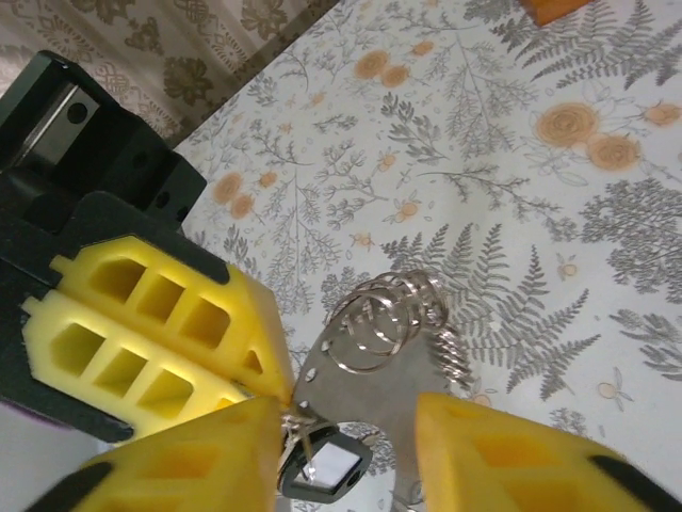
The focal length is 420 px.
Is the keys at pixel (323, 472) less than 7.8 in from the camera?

Yep

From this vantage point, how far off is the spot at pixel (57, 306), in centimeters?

9.5 cm

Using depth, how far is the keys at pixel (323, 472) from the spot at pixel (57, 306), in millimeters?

82 mm

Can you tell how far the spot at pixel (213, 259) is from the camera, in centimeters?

10.4 cm

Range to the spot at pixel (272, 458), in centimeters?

8.4 cm

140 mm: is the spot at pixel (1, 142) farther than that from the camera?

Nope

